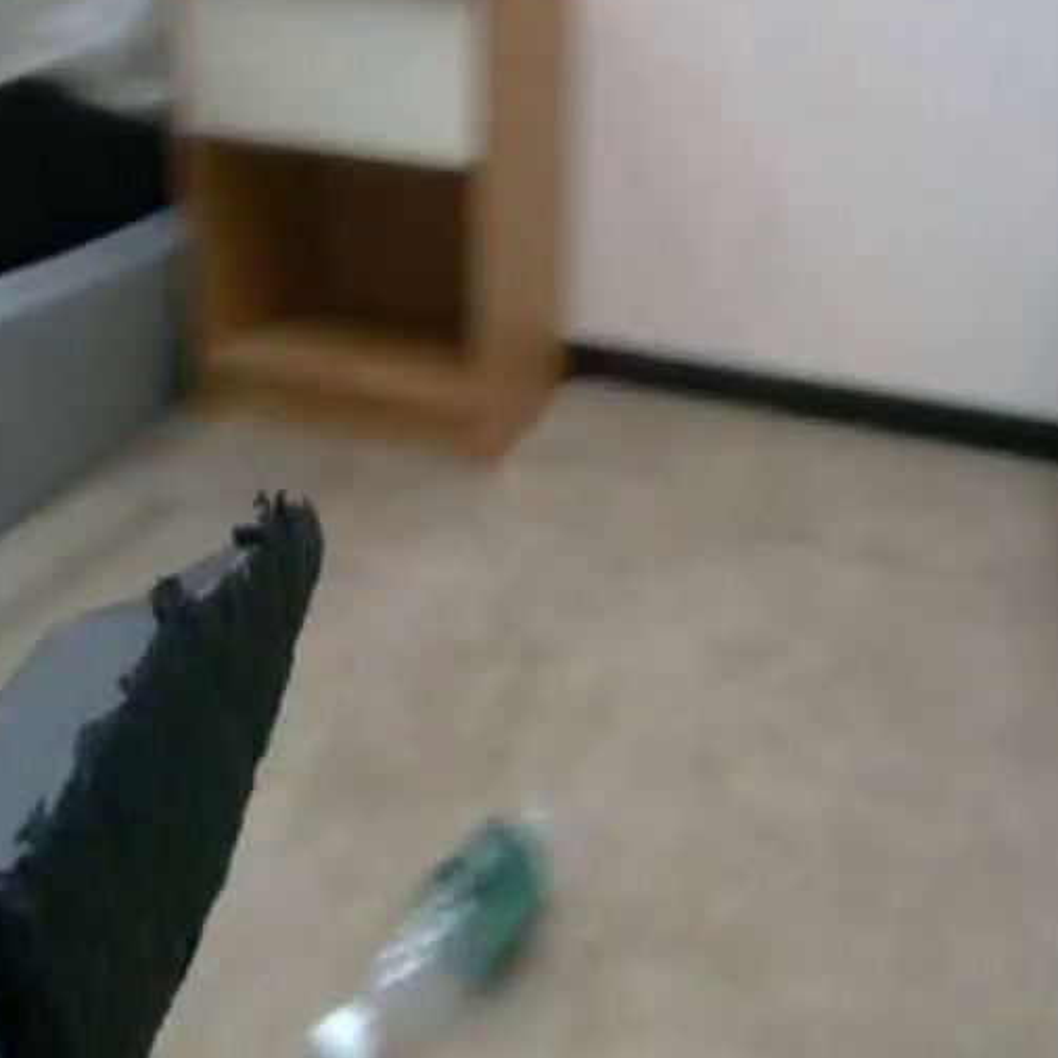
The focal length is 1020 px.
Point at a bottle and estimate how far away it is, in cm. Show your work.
Position in the image: (433, 950)
Endpoints: (396, 931), (480, 994)
Size in pixels = √((480 - 396)² + (994 - 931)²) = 105 px
Physical size ≈ 6.2 cm
Depth = focal length · physical size / size in pixels = 1020 · 6.2 / 105 = 60.2 cm
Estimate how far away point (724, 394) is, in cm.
149.2
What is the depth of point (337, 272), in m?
1.511
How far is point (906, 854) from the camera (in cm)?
75.9
